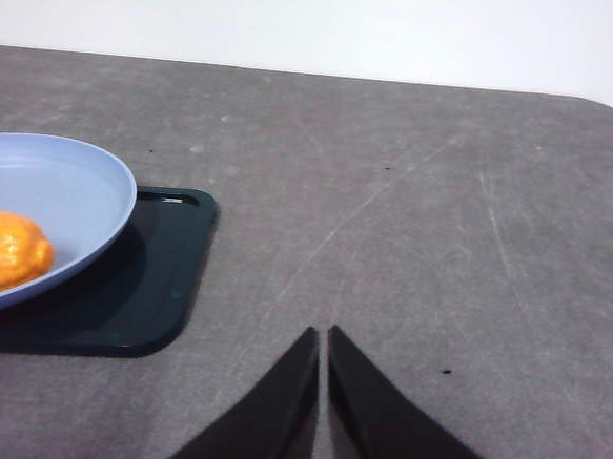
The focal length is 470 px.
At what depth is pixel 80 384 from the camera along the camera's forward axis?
0.238 metres

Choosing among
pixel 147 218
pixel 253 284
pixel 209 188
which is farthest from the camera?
pixel 209 188

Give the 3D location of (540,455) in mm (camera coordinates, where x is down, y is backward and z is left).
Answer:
(107, -223, -111)

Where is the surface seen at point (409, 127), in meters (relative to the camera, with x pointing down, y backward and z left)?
(-0.119, -0.550, -0.120)

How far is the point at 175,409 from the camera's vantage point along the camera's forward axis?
23.0 centimetres

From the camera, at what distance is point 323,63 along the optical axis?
2.231 ft

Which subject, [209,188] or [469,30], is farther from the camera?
[469,30]

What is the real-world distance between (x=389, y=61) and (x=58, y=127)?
1.436 feet

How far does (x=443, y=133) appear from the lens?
0.543 metres

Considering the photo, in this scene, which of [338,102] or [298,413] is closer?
[298,413]

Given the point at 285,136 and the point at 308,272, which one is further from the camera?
the point at 285,136

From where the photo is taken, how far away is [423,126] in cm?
55.7

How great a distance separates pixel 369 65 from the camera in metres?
0.679

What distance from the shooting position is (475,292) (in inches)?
12.49

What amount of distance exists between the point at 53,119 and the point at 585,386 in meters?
0.507

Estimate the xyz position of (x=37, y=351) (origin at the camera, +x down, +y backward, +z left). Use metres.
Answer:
(0.063, -0.250, 0.138)

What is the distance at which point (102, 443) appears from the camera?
0.702 feet

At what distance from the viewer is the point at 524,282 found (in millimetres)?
330

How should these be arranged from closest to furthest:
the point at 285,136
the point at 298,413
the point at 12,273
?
the point at 298,413
the point at 12,273
the point at 285,136

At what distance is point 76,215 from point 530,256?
332 mm

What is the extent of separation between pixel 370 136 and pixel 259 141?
12.5 centimetres

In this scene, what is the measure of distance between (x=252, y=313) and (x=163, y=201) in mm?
140

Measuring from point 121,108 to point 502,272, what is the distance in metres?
0.420
